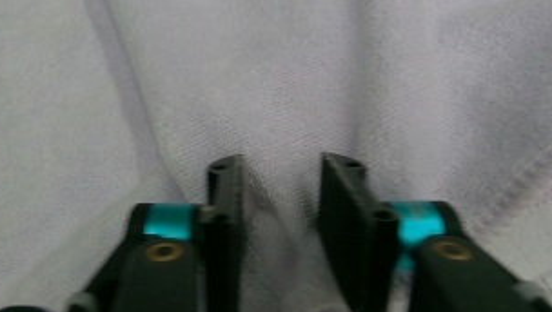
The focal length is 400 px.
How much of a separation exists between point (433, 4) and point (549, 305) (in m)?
0.107

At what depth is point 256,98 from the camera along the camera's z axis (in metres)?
0.121

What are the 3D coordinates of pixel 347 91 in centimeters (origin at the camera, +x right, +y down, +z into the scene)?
(2.1, -1.9, 12.3)

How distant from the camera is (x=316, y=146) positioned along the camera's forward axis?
0.369 ft

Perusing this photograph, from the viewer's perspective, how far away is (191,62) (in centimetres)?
13.5

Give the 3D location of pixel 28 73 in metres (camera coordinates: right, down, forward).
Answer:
(-0.099, -0.033, 0.151)

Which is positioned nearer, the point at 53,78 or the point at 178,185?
the point at 178,185

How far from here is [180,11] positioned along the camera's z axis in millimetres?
153

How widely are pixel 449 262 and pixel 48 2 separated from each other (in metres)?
0.188

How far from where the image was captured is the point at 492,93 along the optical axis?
114mm

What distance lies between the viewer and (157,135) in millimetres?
116

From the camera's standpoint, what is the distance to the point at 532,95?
0.349 feet

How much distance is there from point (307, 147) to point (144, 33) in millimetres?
80

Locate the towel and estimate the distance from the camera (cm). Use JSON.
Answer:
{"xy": [266, 57], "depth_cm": 13.5}

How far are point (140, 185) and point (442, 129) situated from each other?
3.27 inches

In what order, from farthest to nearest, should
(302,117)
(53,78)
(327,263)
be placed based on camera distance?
(53,78) > (302,117) > (327,263)

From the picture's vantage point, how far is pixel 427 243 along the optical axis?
0.073 meters

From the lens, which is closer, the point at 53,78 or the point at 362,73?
the point at 362,73
